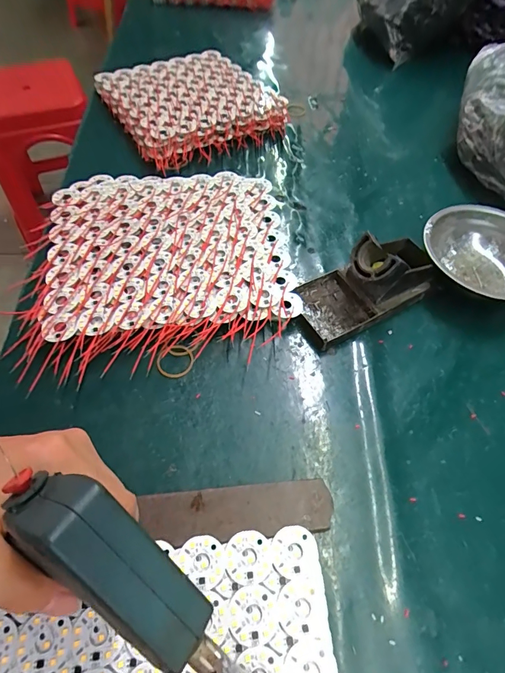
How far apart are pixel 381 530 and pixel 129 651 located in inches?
7.07

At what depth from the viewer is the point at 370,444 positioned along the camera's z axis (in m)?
0.309

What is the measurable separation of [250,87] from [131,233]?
0.339 meters

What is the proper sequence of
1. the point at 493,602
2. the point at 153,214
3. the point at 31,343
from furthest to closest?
the point at 153,214
the point at 31,343
the point at 493,602

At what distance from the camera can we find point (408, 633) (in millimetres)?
246

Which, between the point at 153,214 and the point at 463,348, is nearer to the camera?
the point at 463,348

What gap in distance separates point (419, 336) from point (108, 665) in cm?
34.5

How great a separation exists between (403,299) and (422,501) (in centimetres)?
18.5

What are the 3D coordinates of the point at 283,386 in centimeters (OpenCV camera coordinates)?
(2.8, 4.4, 33.8)

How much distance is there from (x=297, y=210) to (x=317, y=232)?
0.043 metres

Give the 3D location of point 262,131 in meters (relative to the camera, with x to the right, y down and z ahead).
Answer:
(0.014, -0.287, 0.533)

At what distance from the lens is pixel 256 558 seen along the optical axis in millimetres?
252

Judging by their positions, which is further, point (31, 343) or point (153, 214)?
point (153, 214)

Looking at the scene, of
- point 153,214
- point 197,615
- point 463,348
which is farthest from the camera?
point 153,214

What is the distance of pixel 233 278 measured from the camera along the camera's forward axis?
37.4 cm

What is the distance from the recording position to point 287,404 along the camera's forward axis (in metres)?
0.329

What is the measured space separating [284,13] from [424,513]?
1.603 metres

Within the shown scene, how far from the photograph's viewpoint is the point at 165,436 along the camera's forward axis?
307mm

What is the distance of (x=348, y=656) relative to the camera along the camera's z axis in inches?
9.41

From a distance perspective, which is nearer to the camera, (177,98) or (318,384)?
(318,384)

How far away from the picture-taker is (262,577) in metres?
0.247

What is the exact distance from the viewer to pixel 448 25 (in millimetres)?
659

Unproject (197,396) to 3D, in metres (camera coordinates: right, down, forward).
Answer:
(-0.048, 0.051, 0.327)
